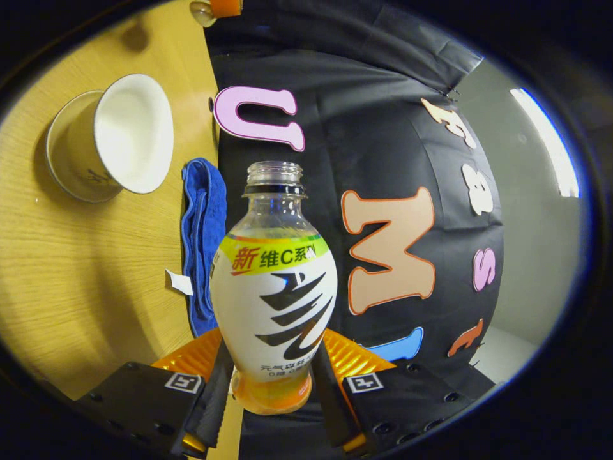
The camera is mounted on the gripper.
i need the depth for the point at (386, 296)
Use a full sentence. From the look of it, the point at (386, 296) is 22.8 in from the camera.
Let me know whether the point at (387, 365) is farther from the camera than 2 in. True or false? True
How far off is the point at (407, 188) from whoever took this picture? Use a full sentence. In this image, the depth of the point at (407, 188) is roughly 25.6 in.
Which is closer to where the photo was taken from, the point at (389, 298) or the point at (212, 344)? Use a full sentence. Of the point at (212, 344) and the point at (389, 298), the one nearer the lens is the point at (212, 344).
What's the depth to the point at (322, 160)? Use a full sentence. Looking through the camera, the point at (322, 160) is about 24.4 in away.
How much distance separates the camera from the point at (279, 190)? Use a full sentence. From where the picture was taken, the point at (279, 190) is about 3.3 in away.
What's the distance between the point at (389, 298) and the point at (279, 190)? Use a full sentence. Between the point at (389, 298) and the point at (279, 190), the distance is 24.7 in.
